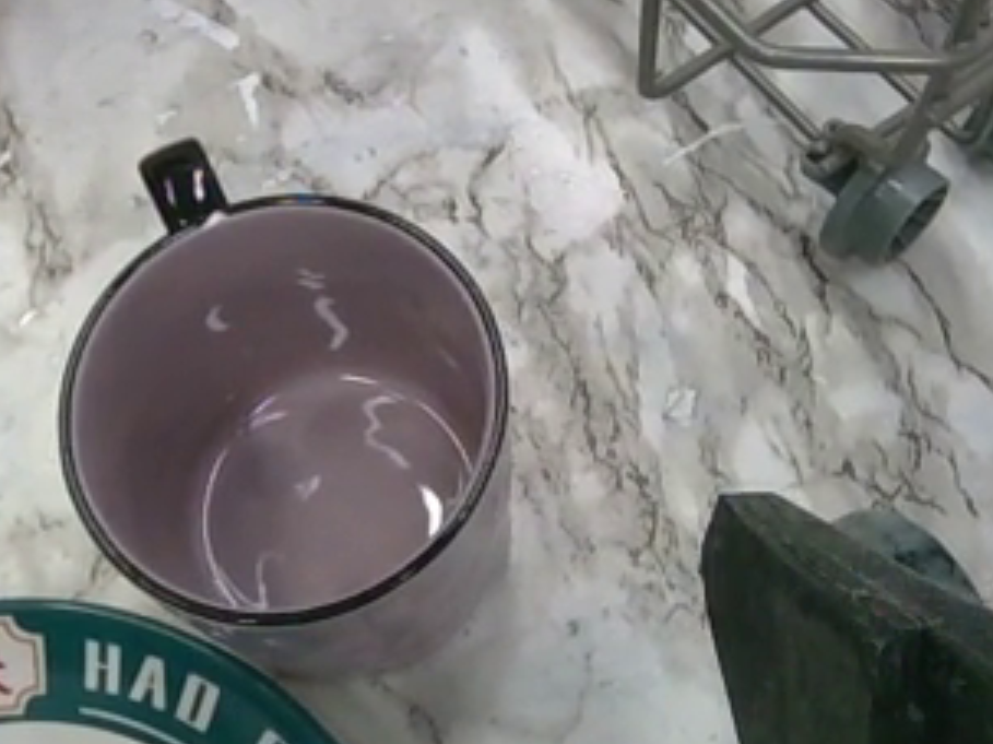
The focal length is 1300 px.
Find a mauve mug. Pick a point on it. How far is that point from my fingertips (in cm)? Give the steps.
Where the fingertips would meet: at (323, 518), depth ≈ 14.9 cm
Mauve mug: at (286, 385), depth ≈ 32.9 cm
Ahead = object depth − fingertip depth = 32.9 − 14.9 = 18.0 cm
Right of the fingertips ≈ -1.8 cm
Down from the fingertips ≈ -1.2 cm
Straight-line distance = √(ahead² + right² + down²) = √(18.0² + (-1.8)² + (-1.2)²) = 18.1 cm
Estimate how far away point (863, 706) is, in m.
0.103
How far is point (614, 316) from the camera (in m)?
0.342
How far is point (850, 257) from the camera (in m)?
0.331
